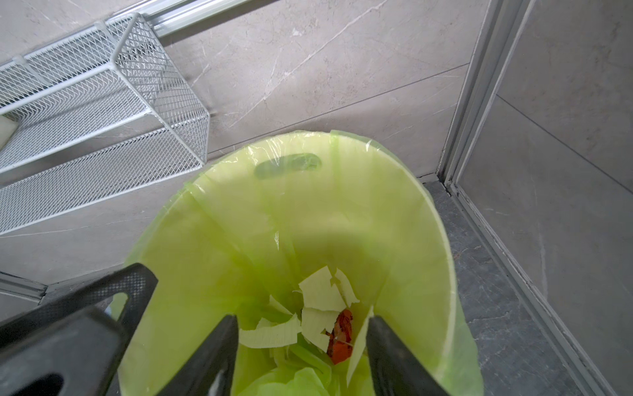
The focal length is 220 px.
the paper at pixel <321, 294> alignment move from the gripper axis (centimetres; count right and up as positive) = (2.4, -19.6)
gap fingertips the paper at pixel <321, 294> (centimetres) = 27.3
